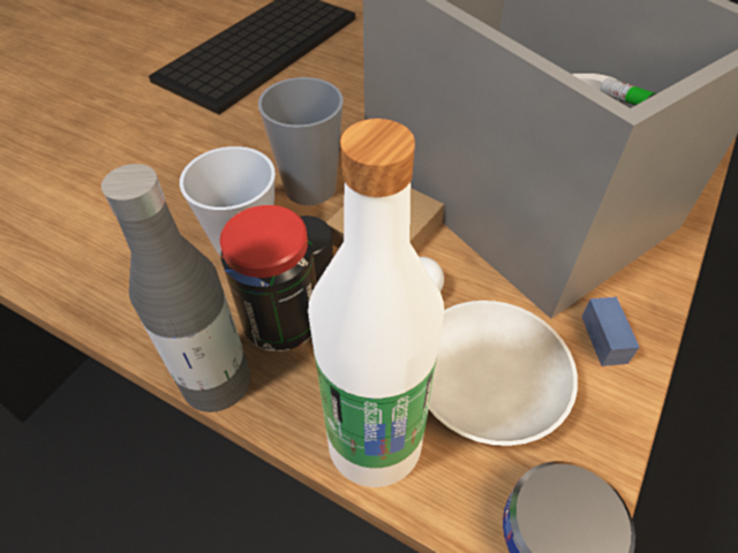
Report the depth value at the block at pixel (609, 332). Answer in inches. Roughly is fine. Close to 20 inches.
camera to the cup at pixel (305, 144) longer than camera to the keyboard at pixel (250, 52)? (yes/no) no
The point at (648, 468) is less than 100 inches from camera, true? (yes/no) yes
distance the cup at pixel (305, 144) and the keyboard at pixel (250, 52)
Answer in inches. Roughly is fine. I'd say 13 inches.
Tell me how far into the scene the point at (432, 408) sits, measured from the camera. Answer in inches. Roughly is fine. 18 inches.
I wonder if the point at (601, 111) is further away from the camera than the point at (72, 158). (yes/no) no
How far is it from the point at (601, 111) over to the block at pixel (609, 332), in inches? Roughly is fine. Around 8 inches, point to point.
